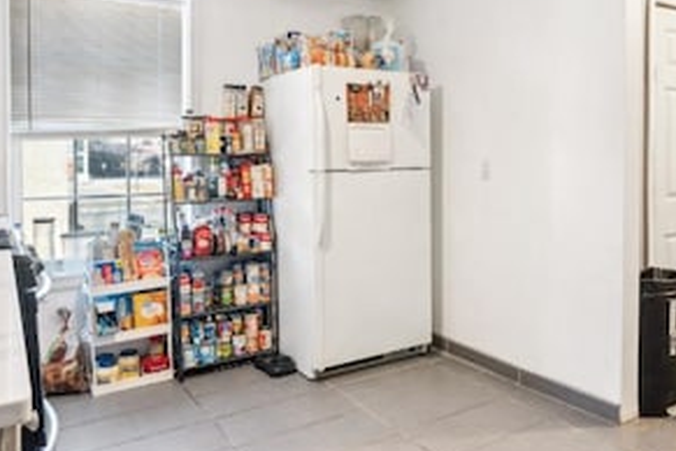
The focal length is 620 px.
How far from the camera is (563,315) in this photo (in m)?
3.05

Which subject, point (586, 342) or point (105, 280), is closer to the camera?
point (586, 342)

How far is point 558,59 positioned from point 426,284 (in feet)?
5.19

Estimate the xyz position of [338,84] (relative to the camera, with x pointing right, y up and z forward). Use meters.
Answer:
(0.01, 0.79, 3.42)

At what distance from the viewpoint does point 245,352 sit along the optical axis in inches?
153

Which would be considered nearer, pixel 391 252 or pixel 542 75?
pixel 542 75

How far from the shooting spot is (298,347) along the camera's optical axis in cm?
373

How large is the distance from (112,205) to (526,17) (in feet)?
8.65

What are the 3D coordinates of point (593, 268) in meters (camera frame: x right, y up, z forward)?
(1.22, -0.20, 2.86)

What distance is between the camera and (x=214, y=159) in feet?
12.5

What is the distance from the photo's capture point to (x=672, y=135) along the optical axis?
3.18 meters

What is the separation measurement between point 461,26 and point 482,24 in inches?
7.5

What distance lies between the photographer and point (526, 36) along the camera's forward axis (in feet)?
10.2

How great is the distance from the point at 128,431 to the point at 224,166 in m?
1.51

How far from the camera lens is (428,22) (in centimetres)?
386

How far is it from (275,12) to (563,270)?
95.8 inches

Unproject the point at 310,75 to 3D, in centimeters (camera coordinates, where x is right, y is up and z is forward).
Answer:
(-14, 83, 339)

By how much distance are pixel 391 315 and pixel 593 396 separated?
4.06ft

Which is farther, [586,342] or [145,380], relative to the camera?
[145,380]

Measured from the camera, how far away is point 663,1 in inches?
120

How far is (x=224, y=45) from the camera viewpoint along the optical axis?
3.90 meters
